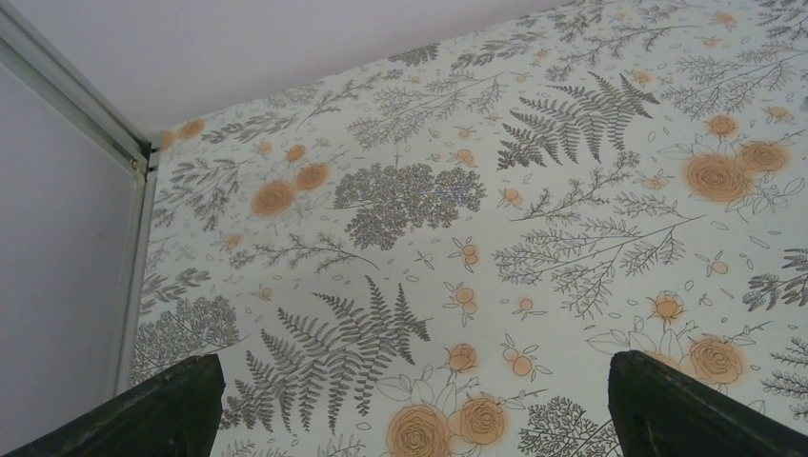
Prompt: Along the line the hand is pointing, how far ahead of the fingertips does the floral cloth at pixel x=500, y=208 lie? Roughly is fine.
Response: roughly 24 centimeters

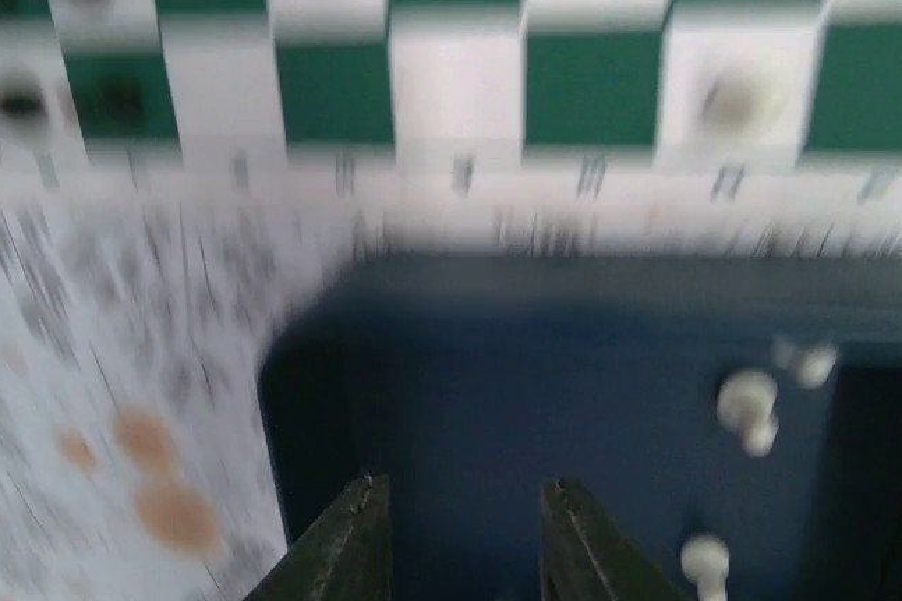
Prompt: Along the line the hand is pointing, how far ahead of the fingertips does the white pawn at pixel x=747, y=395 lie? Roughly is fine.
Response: roughly 8 centimeters

